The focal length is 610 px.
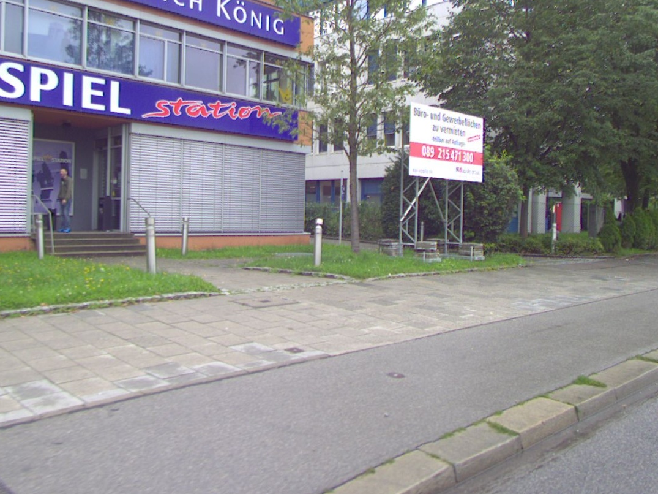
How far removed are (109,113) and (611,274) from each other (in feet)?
41.9

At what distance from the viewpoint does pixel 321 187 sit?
38344 mm

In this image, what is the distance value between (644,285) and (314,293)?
7.29 metres

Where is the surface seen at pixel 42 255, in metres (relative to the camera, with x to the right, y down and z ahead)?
(-6.14, 0.19, 12.39)

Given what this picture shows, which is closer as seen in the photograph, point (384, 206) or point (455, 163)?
point (455, 163)

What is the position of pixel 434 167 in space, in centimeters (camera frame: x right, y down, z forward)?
(227, -170, 1373)

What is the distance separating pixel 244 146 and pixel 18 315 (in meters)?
13.6

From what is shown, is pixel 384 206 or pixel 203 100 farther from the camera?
pixel 384 206

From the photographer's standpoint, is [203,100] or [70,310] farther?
[203,100]

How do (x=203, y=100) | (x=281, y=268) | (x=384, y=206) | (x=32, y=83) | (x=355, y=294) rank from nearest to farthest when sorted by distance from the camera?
(x=355, y=294) < (x=281, y=268) < (x=32, y=83) < (x=203, y=100) < (x=384, y=206)

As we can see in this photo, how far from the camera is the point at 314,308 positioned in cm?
783

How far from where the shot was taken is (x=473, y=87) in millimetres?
22057

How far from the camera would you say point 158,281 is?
8.12 metres

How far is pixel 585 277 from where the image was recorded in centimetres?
1344

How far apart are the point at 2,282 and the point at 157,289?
6.55 ft

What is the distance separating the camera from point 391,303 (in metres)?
8.62

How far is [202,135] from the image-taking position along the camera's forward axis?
18.0 metres

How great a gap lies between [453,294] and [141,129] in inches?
416

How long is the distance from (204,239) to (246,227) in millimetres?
1778

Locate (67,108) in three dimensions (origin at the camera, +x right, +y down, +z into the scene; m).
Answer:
(-6.75, -3.42, 14.83)

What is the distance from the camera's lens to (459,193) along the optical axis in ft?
53.1

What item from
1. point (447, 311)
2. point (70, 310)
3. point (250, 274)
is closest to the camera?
point (70, 310)

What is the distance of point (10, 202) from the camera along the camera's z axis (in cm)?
1396
